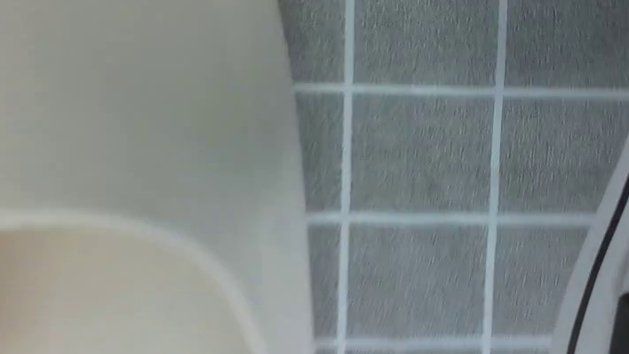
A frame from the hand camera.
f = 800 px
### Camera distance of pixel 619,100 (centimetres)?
roughly 24.7 centimetres

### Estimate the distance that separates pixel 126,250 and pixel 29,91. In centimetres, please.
roughly 6.3 centimetres

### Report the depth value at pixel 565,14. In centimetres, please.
roughly 24.3 centimetres

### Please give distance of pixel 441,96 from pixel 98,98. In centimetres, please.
roughly 10.8 centimetres

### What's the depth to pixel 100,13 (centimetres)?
roughly 18.4 centimetres

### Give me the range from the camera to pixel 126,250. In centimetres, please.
roughly 22.4 centimetres

